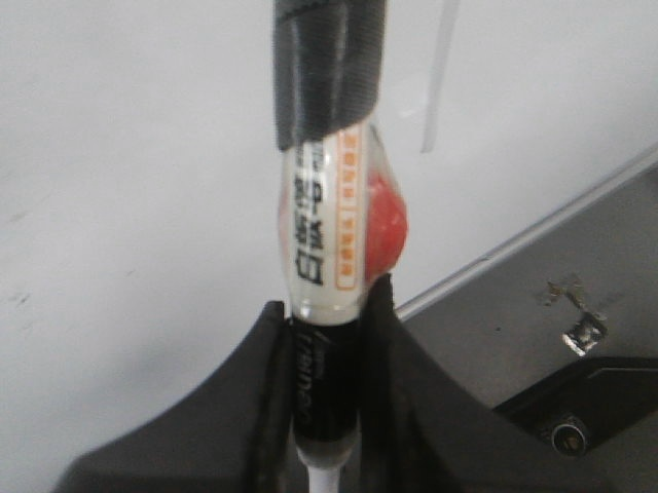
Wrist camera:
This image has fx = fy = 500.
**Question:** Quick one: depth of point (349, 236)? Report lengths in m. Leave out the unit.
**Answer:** 0.091

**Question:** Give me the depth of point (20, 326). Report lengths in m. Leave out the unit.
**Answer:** 0.272

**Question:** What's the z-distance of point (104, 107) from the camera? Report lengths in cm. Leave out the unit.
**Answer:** 22.5

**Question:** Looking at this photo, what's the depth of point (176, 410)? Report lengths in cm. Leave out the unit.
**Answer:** 7.4

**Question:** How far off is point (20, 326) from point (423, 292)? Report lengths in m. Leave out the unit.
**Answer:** 0.260

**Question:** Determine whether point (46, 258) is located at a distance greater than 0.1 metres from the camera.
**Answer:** yes

